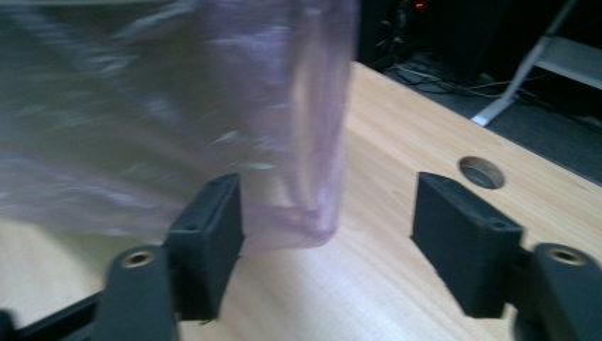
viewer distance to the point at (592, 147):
1.51 metres.
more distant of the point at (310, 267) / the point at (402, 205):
The point at (402, 205).
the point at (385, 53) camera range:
1.75 metres.
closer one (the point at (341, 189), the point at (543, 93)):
The point at (341, 189).
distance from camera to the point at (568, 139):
1.54 metres.
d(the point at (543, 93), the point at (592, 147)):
0.38 metres.
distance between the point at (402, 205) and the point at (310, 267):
0.11 metres.
